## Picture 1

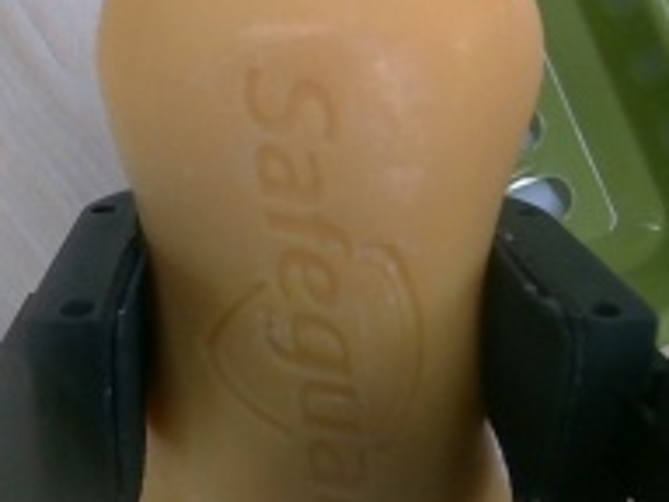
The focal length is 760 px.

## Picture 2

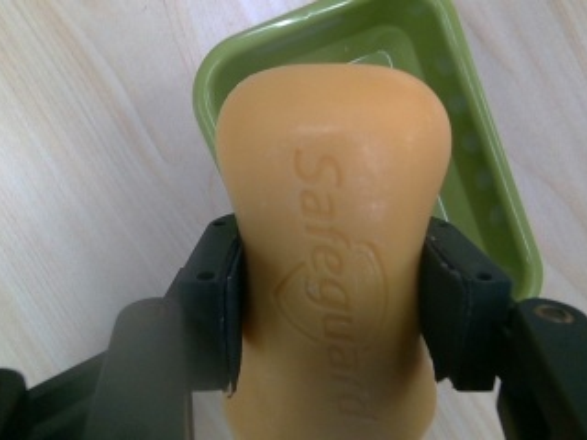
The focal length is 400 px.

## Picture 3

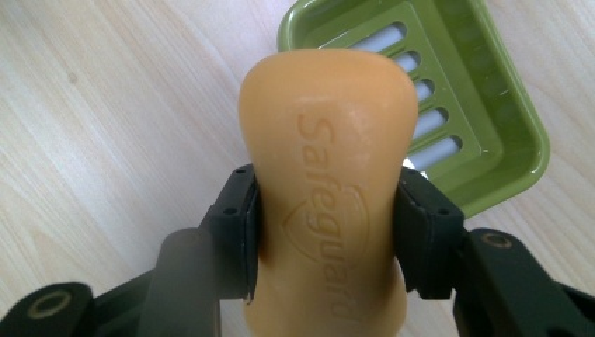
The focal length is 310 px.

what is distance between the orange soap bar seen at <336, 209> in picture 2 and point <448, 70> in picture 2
Around 9.4 centimeters

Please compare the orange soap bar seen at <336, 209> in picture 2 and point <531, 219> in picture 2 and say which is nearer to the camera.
The orange soap bar seen at <336, 209> in picture 2

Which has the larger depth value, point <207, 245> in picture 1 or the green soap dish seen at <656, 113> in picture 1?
The green soap dish seen at <656, 113> in picture 1

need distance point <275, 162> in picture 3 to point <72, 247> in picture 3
Around 18.6 centimeters

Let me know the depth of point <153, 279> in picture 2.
Around 17.5 centimeters

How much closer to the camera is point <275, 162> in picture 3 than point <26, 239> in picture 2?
10.0 centimeters

